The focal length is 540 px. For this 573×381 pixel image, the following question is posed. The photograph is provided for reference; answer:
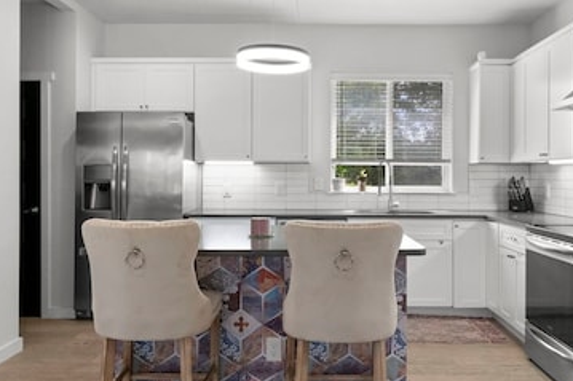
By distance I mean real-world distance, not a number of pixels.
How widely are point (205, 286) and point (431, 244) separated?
263 cm

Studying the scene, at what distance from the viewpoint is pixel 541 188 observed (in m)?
5.00

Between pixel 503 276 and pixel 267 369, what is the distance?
2.48 meters

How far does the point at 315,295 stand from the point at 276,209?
315 centimetres

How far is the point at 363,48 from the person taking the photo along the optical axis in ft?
17.8

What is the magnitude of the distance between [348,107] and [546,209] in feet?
6.95

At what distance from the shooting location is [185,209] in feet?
16.1

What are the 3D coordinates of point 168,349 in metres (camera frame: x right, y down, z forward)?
(-0.60, 0.82, 2.84)

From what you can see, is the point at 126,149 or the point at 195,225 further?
the point at 126,149

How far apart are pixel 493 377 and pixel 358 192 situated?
2410 millimetres

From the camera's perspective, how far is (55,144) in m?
4.91

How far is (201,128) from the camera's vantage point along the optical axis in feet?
17.0

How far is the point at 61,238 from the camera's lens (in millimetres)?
4917

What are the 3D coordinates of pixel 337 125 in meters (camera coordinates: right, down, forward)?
(0.53, -0.67, 5.48)

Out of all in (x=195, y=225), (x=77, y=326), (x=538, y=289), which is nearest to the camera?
(x=195, y=225)

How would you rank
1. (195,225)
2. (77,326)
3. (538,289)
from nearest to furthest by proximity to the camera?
(195,225) → (538,289) → (77,326)

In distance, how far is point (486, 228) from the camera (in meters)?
4.80

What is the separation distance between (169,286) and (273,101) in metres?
3.12

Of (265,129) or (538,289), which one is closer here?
(538,289)

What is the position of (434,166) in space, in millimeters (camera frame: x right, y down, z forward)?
(1521, -247, 5461)

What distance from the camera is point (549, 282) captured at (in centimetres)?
330

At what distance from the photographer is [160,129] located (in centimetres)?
472
